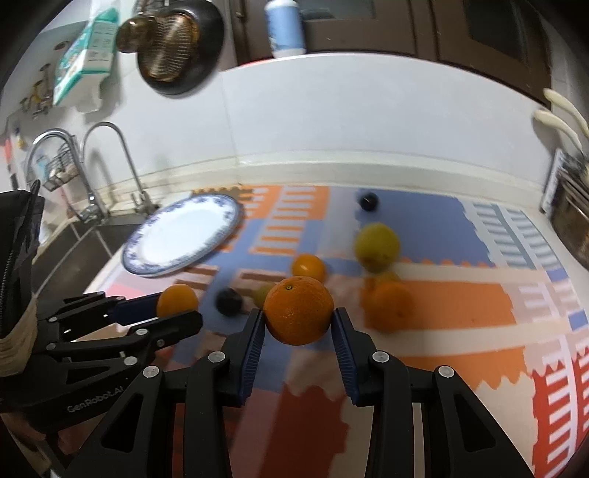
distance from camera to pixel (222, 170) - 44.2 cm
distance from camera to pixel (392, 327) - 16.4 cm
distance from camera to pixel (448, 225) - 28.1 cm
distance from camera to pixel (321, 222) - 31.5 cm
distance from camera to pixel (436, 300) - 19.5 cm
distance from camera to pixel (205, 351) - 18.2 cm
